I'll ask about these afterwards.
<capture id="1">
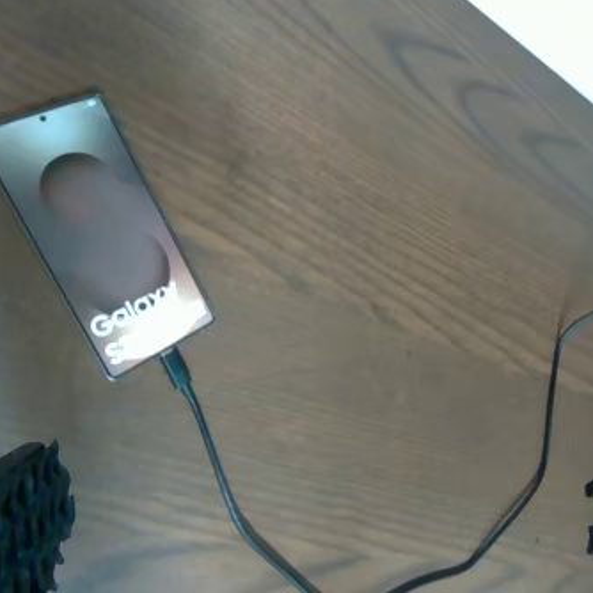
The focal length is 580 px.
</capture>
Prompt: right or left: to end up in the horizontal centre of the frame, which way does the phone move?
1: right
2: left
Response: 1

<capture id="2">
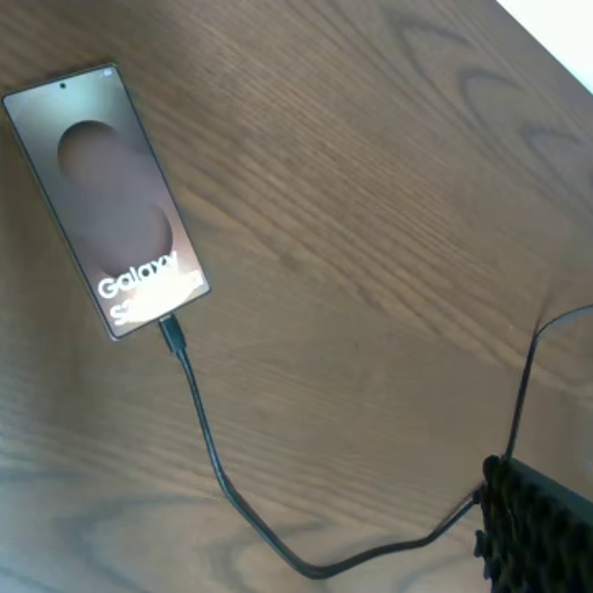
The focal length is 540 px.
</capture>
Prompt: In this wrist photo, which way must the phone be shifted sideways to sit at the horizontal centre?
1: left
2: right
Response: 2

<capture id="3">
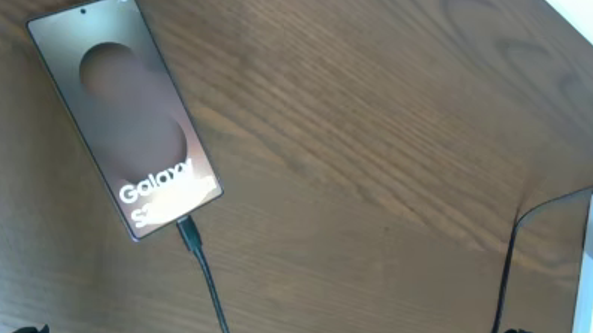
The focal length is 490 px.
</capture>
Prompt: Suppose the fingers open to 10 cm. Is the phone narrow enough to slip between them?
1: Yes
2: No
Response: 1

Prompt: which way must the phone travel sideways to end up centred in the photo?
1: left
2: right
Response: 2

